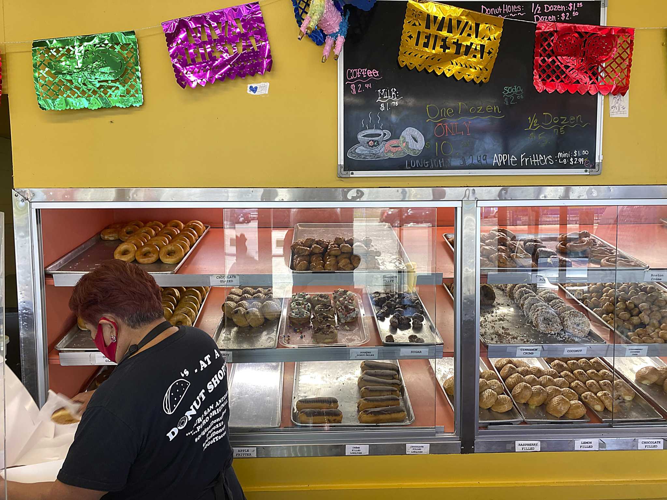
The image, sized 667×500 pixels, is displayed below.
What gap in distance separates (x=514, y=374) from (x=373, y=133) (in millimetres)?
1638

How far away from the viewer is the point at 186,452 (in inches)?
72.2

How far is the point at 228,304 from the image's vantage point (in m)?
2.75

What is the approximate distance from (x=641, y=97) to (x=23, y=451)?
312cm

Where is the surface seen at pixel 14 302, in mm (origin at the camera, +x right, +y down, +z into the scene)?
(-3182, 528, 5176)

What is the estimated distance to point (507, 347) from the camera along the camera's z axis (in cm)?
264

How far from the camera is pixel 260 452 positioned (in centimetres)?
262

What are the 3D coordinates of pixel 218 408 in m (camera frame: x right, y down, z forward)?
(-0.44, 0.61, 1.99)

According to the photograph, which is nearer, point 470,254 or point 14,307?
point 470,254

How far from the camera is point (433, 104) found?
8.16 feet

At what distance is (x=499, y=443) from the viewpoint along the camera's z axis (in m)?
2.66

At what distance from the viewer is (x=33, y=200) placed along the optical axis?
2.46 m

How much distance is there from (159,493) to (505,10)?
8.28ft

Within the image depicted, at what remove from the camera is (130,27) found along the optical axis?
239 cm

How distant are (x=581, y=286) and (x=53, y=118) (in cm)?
286

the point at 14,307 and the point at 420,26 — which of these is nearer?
the point at 420,26

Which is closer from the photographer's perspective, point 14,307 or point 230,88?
point 230,88

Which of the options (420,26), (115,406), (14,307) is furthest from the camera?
(14,307)

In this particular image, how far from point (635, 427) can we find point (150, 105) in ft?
9.71

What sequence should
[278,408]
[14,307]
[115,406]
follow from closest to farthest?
1. [115,406]
2. [278,408]
3. [14,307]

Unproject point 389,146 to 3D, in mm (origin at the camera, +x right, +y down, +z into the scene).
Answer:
(267, -495, 2494)

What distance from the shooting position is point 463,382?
2.64 m

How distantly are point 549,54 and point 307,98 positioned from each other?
1171 mm
